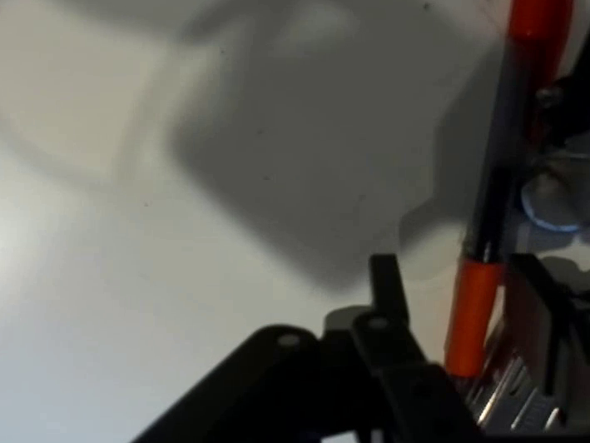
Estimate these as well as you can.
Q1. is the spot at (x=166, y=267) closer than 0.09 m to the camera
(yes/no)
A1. no

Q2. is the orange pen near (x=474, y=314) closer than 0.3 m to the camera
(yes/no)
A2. yes

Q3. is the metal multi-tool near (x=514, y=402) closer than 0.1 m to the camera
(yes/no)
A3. no

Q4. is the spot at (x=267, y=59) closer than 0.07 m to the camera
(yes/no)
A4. no

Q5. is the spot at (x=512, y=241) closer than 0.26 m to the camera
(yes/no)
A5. yes

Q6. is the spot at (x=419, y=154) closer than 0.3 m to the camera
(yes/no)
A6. yes

